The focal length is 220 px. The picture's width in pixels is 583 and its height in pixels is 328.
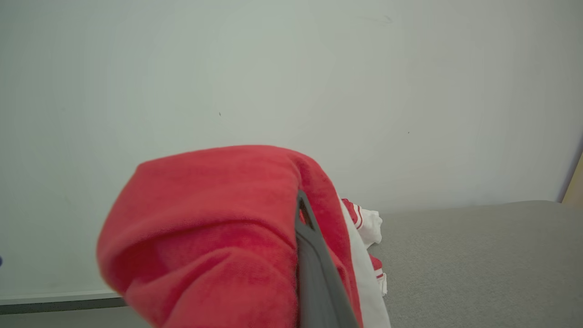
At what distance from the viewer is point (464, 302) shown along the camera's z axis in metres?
0.309

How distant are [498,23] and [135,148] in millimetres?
1062

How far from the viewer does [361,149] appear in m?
0.654

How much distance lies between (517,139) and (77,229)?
141.4cm

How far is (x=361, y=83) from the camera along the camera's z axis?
59.2 cm

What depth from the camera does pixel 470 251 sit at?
0.419 metres

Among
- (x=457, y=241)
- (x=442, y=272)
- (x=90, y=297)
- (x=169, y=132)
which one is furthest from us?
(x=90, y=297)

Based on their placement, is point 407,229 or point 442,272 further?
point 407,229

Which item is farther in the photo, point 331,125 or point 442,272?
point 331,125

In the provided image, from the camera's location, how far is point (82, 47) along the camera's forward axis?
46.7cm

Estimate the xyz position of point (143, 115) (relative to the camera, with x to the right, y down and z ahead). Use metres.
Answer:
(-0.356, -0.163, 0.534)

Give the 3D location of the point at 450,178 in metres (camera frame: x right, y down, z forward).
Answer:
(0.544, -0.014, 0.738)

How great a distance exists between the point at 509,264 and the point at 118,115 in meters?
0.881

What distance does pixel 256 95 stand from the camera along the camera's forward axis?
563 millimetres

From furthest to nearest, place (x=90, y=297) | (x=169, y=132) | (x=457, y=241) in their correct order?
(x=90, y=297)
(x=169, y=132)
(x=457, y=241)

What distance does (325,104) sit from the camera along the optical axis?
59.6cm

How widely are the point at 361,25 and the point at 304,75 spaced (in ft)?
0.614

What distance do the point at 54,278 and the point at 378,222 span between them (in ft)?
3.007

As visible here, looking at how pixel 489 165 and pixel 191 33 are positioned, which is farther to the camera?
pixel 489 165

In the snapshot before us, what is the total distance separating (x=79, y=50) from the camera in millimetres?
468

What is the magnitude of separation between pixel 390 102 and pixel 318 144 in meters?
0.235

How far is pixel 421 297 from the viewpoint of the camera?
321mm

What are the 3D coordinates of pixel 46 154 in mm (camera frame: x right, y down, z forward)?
(-599, -69, 521)
